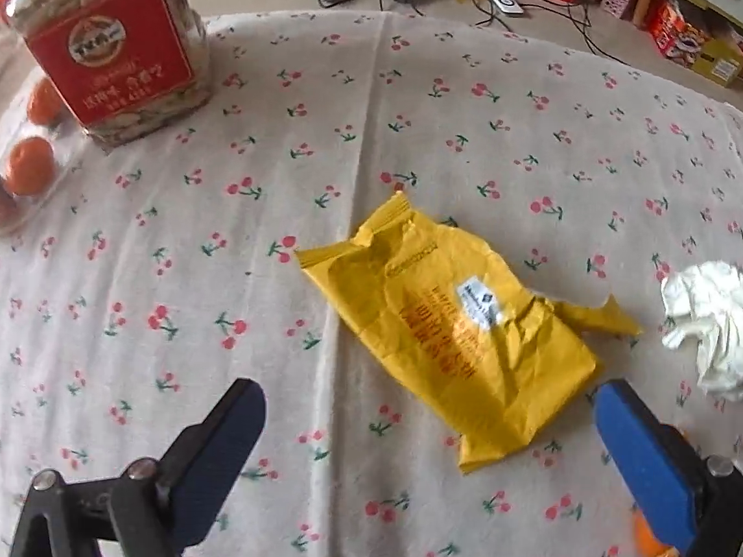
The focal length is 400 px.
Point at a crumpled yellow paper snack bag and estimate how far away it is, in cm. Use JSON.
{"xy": [472, 331], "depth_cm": 15.8}
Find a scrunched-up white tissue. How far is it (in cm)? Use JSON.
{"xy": [734, 328], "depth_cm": 16.0}
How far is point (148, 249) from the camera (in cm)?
16.2
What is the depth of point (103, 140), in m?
0.172
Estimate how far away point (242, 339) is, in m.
0.155
